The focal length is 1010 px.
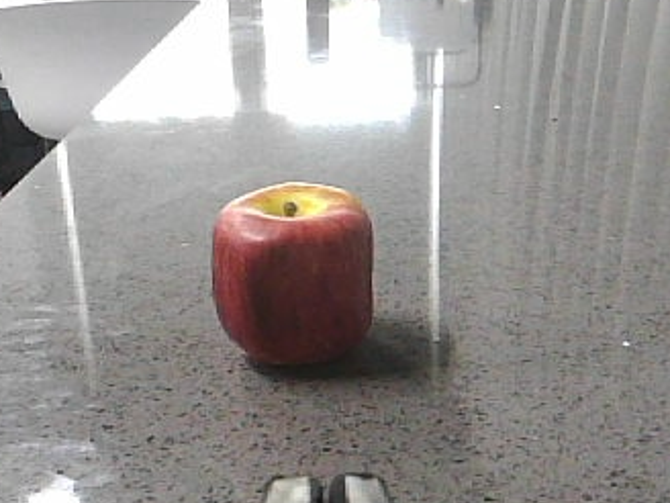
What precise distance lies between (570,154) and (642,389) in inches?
13.46

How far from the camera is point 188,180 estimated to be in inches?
26.67

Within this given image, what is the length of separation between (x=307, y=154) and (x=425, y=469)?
42.2 centimetres

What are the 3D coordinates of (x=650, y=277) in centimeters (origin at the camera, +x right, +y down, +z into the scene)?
(15.6, 1.3, 50.3)

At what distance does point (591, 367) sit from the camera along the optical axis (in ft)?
1.364

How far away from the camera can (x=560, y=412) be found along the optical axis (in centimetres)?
38.0

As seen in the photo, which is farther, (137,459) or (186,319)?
(186,319)

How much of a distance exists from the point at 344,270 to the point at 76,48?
6.742 feet

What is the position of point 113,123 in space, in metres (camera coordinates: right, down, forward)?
(-0.183, -0.105, 0.838)

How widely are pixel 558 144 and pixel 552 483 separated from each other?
1.457ft

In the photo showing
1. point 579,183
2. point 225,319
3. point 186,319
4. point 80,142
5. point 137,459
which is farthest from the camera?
point 80,142

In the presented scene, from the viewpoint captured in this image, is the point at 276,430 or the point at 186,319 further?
the point at 186,319

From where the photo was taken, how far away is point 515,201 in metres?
0.621

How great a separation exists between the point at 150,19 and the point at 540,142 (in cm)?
169.8

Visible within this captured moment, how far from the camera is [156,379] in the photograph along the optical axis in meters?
0.410

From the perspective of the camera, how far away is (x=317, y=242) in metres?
0.394

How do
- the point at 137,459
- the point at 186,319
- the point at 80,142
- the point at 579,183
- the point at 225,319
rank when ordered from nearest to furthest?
the point at 137,459 → the point at 225,319 → the point at 186,319 → the point at 579,183 → the point at 80,142

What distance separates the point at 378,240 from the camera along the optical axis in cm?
56.4

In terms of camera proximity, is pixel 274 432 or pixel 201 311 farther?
pixel 201 311

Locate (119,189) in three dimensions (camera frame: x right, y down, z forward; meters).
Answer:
(-0.141, -0.041, 0.661)

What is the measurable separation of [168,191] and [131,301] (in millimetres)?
183

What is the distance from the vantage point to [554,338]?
0.442 meters

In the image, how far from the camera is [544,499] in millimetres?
327
